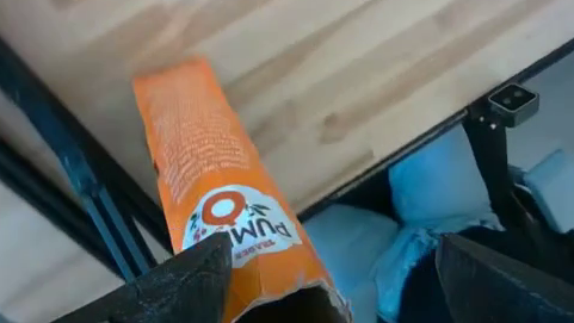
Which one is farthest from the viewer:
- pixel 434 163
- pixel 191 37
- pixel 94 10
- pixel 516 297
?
pixel 434 163

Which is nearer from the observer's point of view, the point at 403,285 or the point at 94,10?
the point at 94,10

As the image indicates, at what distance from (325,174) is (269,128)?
0.100m

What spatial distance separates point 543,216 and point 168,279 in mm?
1018

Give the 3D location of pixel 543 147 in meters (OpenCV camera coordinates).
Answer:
(1.404, -0.079, 2.056)

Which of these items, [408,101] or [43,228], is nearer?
[43,228]

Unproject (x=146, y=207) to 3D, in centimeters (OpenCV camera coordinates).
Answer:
(-14.1, 4.7, 39.1)

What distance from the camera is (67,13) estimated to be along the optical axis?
301 mm

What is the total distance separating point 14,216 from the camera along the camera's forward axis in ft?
1.163

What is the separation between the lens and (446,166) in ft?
2.684

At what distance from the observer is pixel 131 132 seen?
14.16 inches

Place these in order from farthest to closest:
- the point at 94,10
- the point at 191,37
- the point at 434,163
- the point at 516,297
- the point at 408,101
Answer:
the point at 434,163
the point at 408,101
the point at 191,37
the point at 94,10
the point at 516,297

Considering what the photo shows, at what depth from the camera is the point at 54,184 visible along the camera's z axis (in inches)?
13.83

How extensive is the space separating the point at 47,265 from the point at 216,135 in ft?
0.976

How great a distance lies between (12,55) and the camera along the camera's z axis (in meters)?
0.292

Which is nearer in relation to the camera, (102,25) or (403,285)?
(102,25)

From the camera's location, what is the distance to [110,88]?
0.336 metres

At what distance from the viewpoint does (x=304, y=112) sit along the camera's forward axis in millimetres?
414

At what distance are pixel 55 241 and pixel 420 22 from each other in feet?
1.418

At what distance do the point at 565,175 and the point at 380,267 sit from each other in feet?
1.423

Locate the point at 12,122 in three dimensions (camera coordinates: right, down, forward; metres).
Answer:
(-0.220, -0.031, 0.318)

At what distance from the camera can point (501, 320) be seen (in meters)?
0.074

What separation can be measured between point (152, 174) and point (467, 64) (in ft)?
1.242
